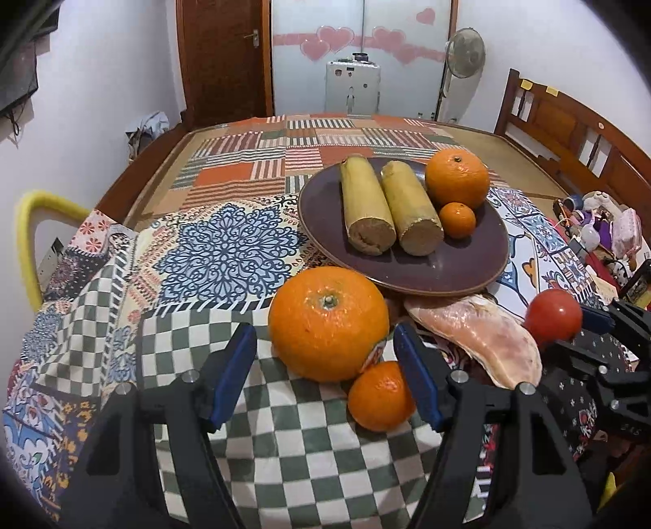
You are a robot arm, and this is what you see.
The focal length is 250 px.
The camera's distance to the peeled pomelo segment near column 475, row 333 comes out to 5 inches.
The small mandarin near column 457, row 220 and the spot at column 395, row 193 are 2 inches apart.
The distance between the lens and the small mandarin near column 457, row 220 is 7 inches.
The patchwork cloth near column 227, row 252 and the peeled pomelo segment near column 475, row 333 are 8 inches apart.
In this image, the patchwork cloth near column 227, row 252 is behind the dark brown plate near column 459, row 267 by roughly 1 inch.
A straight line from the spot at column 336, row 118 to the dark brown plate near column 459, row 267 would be 44 inches long.
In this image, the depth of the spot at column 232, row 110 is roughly 83 inches.
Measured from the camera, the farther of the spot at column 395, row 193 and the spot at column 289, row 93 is the spot at column 289, row 93.
